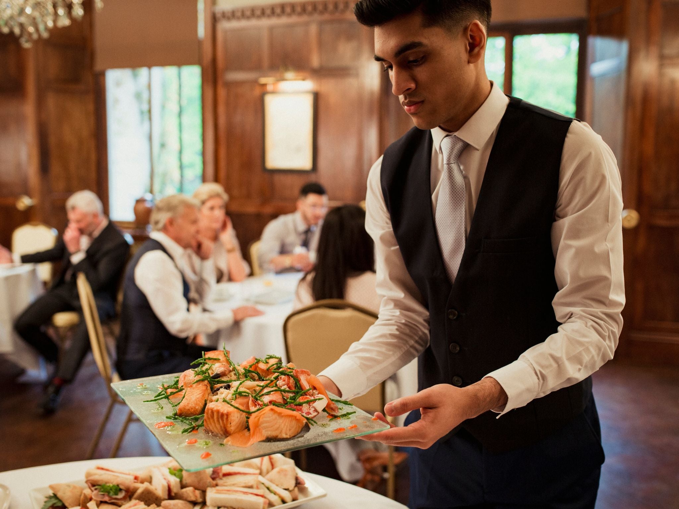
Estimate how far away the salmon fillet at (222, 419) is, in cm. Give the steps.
Edge pixels: (203, 420), (246, 420)
Actual size ≈ 6.6 cm
Size in the image = 246 − 203 = 43 px
Focal length ≈ 650 px
Depth = focal length × actual size ÷ size in the image = 650 × 6.6 ÷ 43 = 99.8 cm
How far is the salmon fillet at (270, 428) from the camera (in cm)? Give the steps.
Edge pixels: (225, 438), (306, 422)
Actual size ≈ 12.4 cm
Size in the image = √((306 − 225)² + (438 − 422)²) = 83 px
Depth = focal length × actual size ÷ size in the image = 650 × 12.4 ÷ 83 = 97.1 cm
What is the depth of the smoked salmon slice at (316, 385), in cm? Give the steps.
Edge pixels: (293, 370), (338, 411)
Actual size ≈ 10.8 cm
Size in the image = √((338 − 293)² + (411 − 370)²) = 61 px
Depth = focal length × actual size ÷ size in the image = 650 × 10.8 ÷ 61 = 115.1 cm
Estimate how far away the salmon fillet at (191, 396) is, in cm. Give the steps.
Edge pixels: (191, 369), (191, 416)
Actual size ≈ 7.7 cm
Size in the image = 416 − 369 = 47 px
Depth = focal length × actual size ÷ size in the image = 650 × 7.7 ÷ 47 = 106.5 cm
